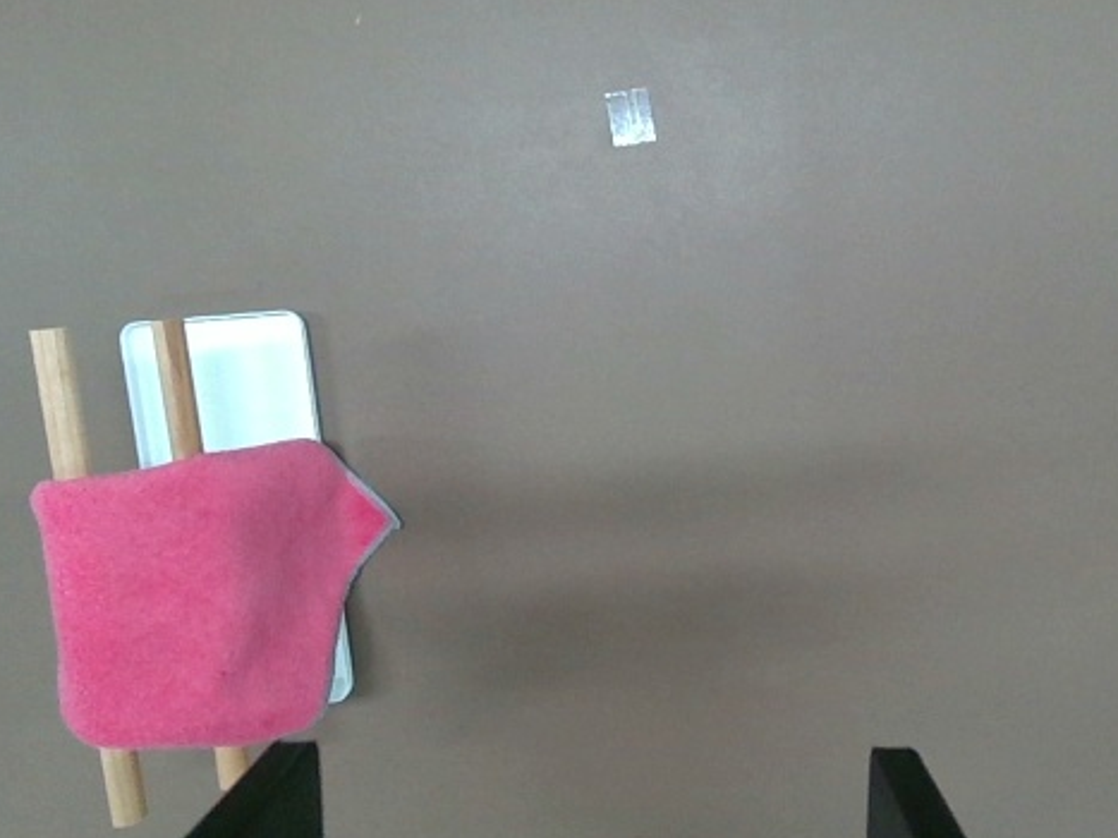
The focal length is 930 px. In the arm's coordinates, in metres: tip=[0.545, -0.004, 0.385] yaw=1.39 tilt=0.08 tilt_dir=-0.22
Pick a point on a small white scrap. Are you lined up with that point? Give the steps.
Small white scrap: pixel (630, 118)
Going straight down, the gripper lands at: (643, 407)
Gap right in the picture ≈ -0.003 m
Gap up in the picture ≈ 0.165 m
Picture right, in the arm's axes = (cos(yaw), sin(yaw)) = (cos(1.39), sin(1.39)) = (0.180, 0.984)
Picture up, in the arm's axes = (-sin(yaw), cos(yaw)) = (-0.984, 0.180)
Move = gap right * picture right + gap up * picture up = -0.003 * (0.180, 0.984) + 0.165 * (-0.984, 0.180) = (-0.163, 0.027) m
Target = tip + move = (0.545, -0.004) + (-0.163, 0.027) = (0.382, 0.023) m
Distance to move = sqrt((-0.163)^2 + 0.027^2) = 0.165 m
Lined up (within 0.02 m)? 0.165 >= 0.02, so no
